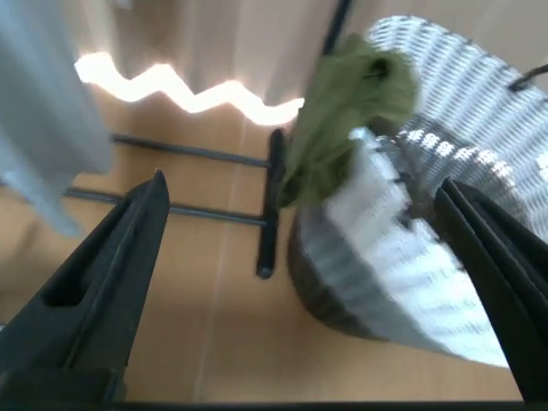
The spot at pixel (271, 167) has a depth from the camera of 32.1 inches.
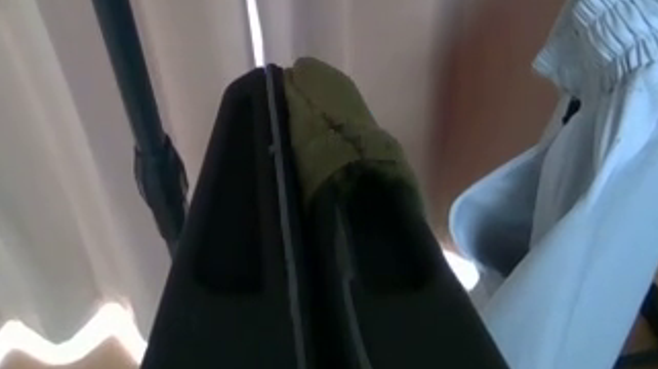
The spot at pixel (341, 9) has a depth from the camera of 28.6 inches.
